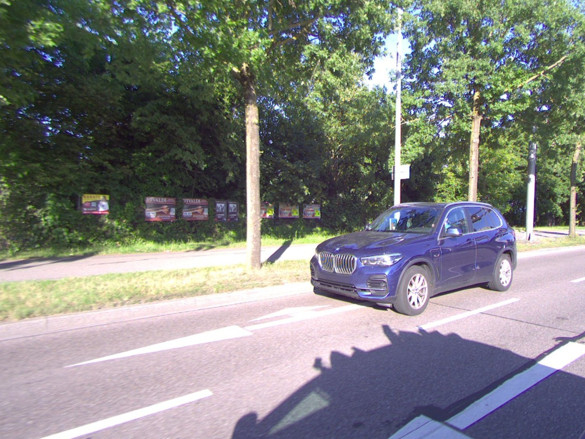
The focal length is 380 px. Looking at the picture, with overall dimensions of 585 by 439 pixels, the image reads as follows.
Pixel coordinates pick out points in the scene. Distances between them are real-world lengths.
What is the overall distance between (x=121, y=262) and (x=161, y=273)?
74.0 inches

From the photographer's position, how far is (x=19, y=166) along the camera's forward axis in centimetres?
1102

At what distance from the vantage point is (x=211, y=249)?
493 inches

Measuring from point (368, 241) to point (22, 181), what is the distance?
10.3 meters

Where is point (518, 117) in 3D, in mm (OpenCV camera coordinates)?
(10313, -4490, 16903)

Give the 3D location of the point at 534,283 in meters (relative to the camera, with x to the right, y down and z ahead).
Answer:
(5.26, 1.33, 8.07)

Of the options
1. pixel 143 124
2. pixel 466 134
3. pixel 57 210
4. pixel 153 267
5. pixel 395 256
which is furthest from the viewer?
pixel 466 134

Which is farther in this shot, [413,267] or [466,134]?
[466,134]

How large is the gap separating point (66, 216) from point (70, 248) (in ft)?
3.05

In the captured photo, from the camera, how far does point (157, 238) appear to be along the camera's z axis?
46.8 ft

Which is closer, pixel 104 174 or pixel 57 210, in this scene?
pixel 57 210

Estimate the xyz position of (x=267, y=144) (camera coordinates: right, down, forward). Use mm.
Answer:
(-1177, -3356, 17863)

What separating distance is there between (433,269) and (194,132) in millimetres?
11253

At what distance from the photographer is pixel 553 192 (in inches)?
1545

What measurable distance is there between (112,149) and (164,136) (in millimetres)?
1771

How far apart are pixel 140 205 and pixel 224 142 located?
12.4 feet

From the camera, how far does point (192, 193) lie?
1671cm

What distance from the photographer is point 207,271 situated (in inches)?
359

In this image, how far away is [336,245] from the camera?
6386 millimetres

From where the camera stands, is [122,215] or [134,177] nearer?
[122,215]

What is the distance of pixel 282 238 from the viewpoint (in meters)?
16.2

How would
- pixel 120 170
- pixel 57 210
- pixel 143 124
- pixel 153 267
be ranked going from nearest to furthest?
pixel 153 267 → pixel 57 210 → pixel 143 124 → pixel 120 170

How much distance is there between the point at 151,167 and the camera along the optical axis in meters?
14.4
